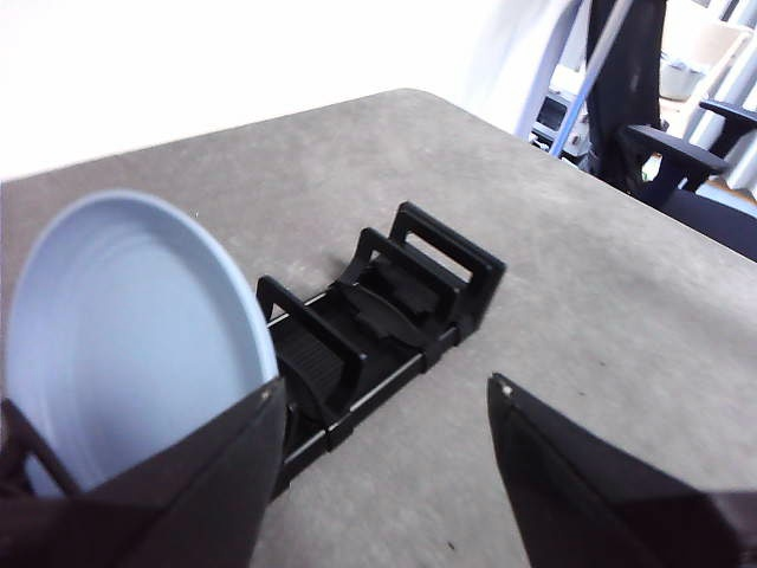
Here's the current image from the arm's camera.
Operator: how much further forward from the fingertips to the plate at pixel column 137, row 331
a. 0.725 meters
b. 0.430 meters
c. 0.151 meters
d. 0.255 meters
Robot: c
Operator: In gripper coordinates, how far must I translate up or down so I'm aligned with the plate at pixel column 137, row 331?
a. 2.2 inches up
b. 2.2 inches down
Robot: b
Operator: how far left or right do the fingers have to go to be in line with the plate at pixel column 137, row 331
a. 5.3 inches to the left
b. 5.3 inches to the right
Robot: a
